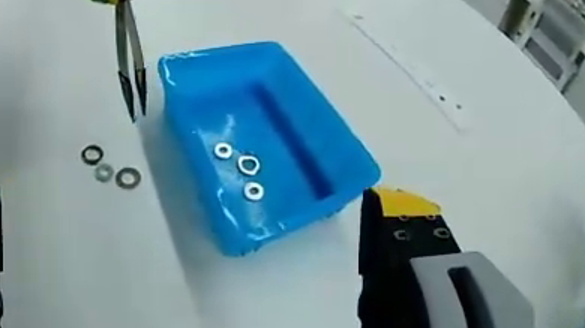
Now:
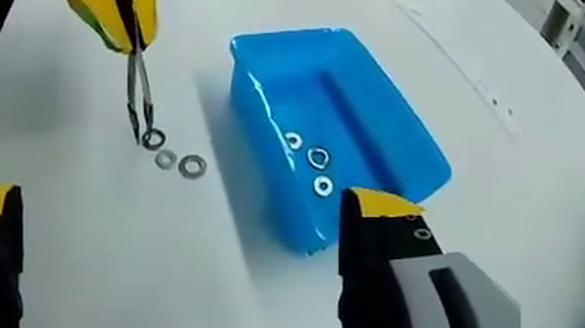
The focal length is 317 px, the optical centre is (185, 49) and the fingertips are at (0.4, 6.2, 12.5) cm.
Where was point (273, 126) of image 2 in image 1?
[202, 138]
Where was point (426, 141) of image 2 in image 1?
[355, 145]
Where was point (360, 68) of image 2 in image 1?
[290, 78]
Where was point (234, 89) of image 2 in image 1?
[167, 105]
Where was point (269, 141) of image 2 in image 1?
[198, 152]
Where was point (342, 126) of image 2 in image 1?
[276, 134]
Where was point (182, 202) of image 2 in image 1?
[118, 212]
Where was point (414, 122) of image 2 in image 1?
[342, 127]
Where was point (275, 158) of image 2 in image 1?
[204, 167]
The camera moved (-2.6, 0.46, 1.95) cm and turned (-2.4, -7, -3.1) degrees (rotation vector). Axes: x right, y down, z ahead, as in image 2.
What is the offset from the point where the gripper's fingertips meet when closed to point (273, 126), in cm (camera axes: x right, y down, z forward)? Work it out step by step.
Match in image 1: (202, 138)
Lens distortion: too large to triangulate
Estimated depth ~ 18.6 cm
Right of the camera ~ 5.4 cm
Down from the camera ~ 4.7 cm
Offset = (right, down, depth) - fingertips = (5.4, 4.7, 18.6) - (0.4, 6.2, 12.5) = (5.0, -1.5, 6.1) cm
Would closing now pinch that exact spot? no
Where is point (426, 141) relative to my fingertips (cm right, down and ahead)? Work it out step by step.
Match in image 1: (355, 145)
Lens distortion: too large to triangulate
Estimated depth ~ 17.1 cm
Right of the camera ~ 17.2 cm
Down from the camera ~ 6.6 cm
Offset = (right, down, depth) - fingertips = (17.2, 6.6, 17.1) - (0.4, 6.2, 12.5) = (16.8, 0.4, 4.6) cm
Would closing now pinch that exact spot? no
